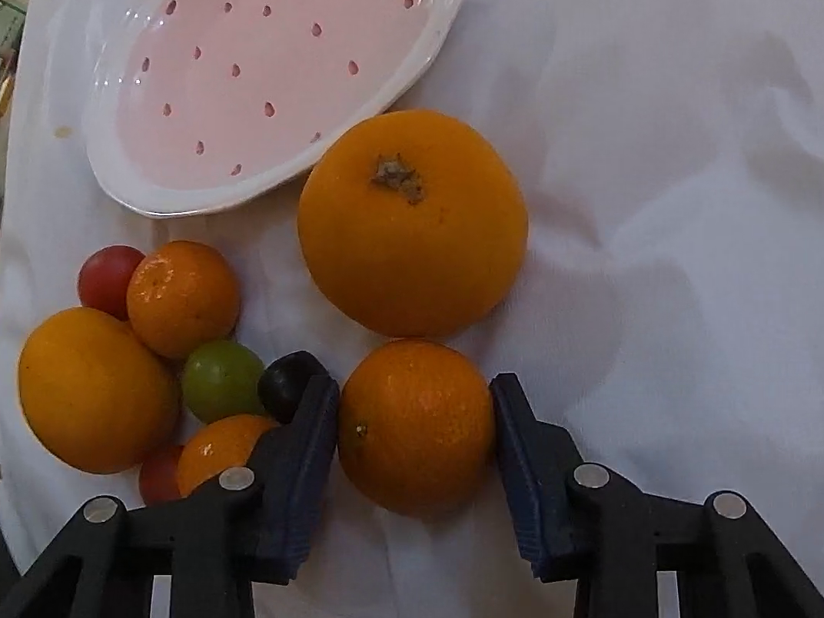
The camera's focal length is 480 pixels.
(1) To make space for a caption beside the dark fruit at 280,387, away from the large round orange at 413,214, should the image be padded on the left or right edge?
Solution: left
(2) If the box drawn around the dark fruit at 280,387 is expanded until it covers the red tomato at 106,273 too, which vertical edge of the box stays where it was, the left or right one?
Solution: right
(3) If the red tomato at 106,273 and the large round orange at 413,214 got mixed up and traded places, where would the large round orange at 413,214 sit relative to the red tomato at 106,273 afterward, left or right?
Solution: left
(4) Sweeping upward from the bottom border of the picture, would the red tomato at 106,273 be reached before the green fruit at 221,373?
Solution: no
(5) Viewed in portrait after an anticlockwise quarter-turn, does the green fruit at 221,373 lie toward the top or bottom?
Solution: bottom
